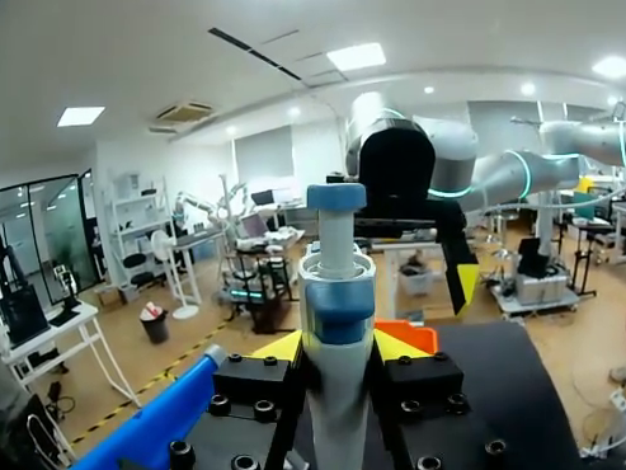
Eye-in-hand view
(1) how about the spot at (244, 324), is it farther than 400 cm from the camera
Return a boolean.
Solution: false
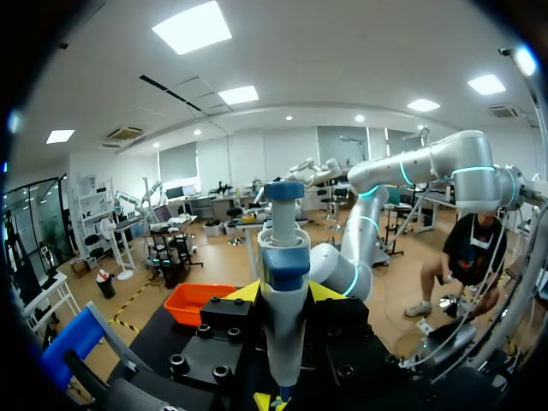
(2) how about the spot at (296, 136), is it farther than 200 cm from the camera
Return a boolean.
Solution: true
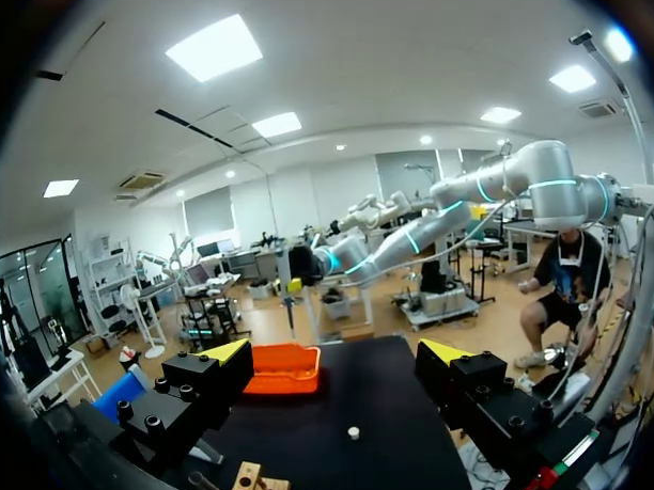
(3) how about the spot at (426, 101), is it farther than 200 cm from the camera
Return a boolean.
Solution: true
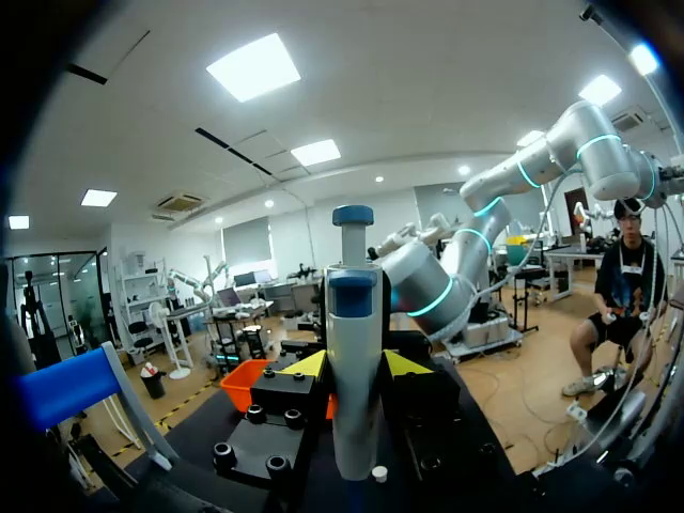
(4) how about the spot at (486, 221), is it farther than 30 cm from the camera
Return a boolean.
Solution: true
